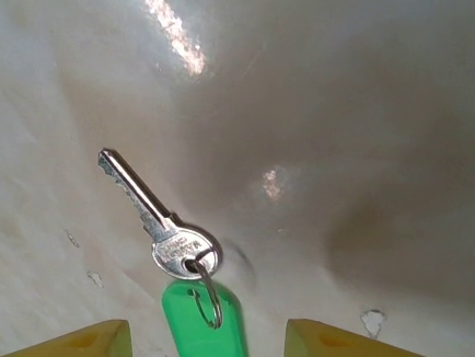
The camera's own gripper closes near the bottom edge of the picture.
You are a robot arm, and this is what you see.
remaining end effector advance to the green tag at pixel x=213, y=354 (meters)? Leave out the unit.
0.026
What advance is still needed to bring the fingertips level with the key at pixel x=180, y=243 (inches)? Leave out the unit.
0.9
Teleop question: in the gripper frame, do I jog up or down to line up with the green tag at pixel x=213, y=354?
down
